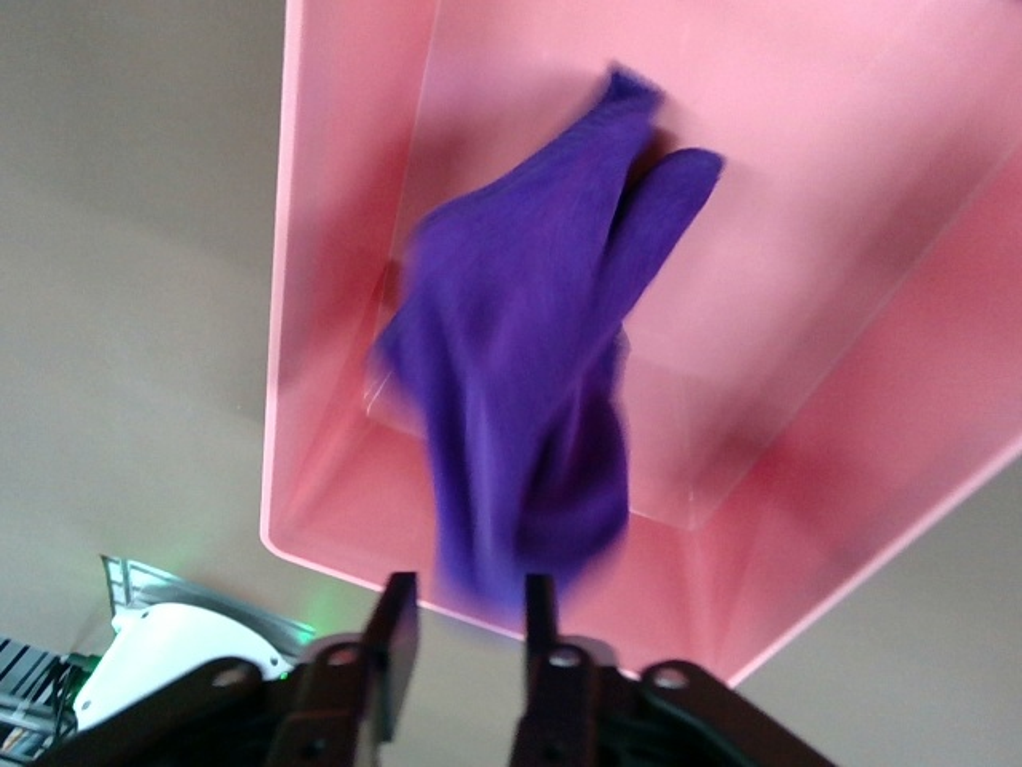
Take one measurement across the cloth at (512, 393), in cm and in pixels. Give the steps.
Real size ≈ 18.6 cm
Endpoints: (460, 587), (589, 109)
Size in the image = sqrt((589 - 460)^2 + (587 - 109)^2) = 495 px
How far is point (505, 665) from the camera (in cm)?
53.5
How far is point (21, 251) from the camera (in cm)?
34.9
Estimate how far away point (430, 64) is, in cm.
24.7
